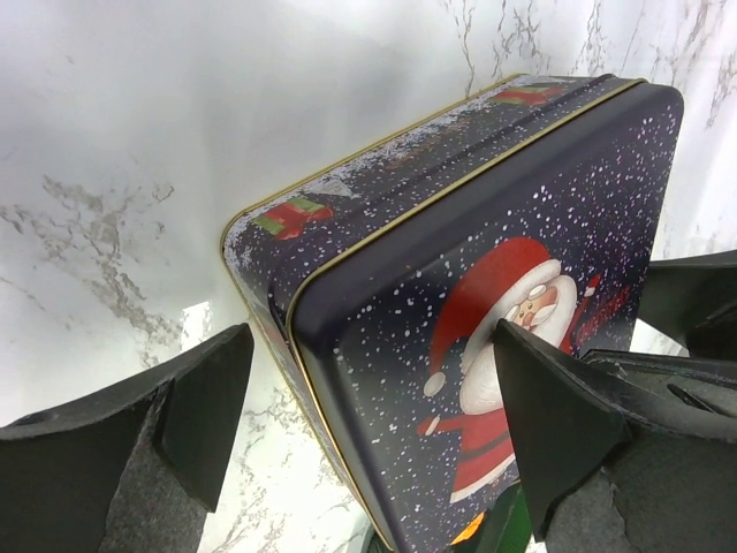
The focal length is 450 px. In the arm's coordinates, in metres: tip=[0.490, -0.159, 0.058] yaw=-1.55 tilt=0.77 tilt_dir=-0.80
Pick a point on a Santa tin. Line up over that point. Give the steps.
Santa tin: pixel (510, 207)
Going straight down, the gripper lands at: (370, 334)
Gap right in the picture ≈ 0.031 m
Gap up in the picture ≈ 0.043 m
Picture right, in the arm's axes = (cos(yaw), sin(yaw)) = (cos(-1.55), sin(-1.55)) = (0.021, -1.000)
Picture up, in the arm's axes = (-sin(yaw), cos(yaw)) = (1.000, 0.021)
Move = gap right × picture right + gap up × picture up = 0.031 × (0.021, -1.000) + 0.043 × (1.000, 0.021) = (0.044, -0.030) m
New position = tip + move = (0.490, -0.159) + (0.044, -0.030) = (0.534, -0.189) m
Distance to move = √(0.044² + (-0.030)²) = 0.053 m
Already lined up (within 0.02 m)? 0.053 ≥ 0.02, so no
